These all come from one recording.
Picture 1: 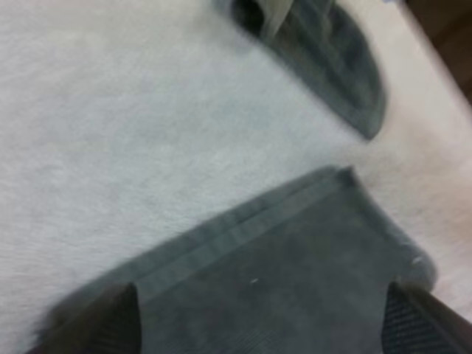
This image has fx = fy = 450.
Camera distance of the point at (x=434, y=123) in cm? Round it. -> 42 centimeters
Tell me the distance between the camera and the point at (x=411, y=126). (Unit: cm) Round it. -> 39 centimeters
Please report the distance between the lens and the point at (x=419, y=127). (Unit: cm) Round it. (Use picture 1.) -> 40 centimeters
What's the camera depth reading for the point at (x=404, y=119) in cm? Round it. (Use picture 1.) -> 39 centimeters
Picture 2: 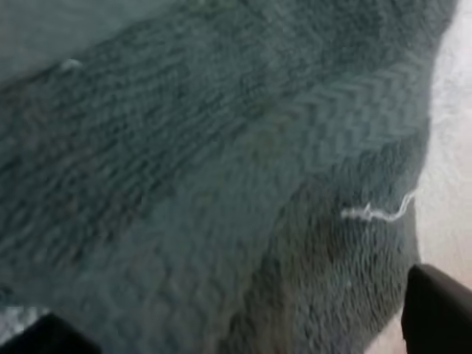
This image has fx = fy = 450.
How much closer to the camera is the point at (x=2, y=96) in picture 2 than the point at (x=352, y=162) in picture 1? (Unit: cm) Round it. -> 26 centimeters
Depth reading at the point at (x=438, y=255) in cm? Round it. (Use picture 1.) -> 35 centimeters
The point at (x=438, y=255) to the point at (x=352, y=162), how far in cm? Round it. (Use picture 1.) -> 10 centimeters
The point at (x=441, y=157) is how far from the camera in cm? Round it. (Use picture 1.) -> 40 centimeters
